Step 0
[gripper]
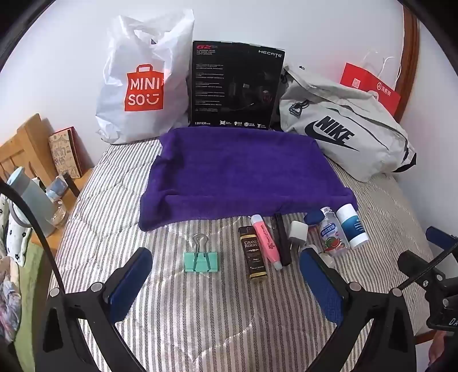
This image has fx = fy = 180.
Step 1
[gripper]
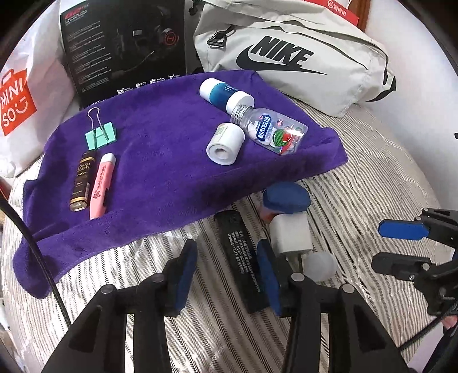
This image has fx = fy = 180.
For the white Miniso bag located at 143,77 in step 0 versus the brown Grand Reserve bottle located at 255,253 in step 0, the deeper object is the white Miniso bag.
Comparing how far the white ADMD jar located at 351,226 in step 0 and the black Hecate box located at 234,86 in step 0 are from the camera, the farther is the black Hecate box.
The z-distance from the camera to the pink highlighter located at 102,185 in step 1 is 13.5 cm.
